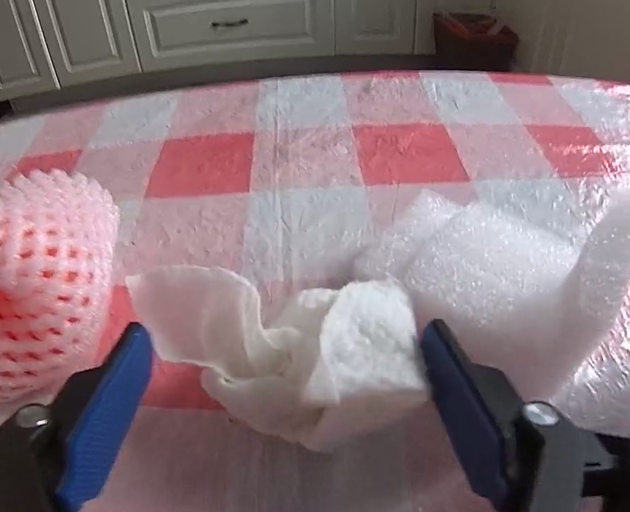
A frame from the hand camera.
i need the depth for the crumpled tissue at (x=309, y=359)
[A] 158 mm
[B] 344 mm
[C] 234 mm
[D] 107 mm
[D]
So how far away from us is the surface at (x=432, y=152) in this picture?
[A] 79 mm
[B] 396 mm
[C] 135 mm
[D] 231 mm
[D]
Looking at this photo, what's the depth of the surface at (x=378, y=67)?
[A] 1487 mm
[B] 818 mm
[A]
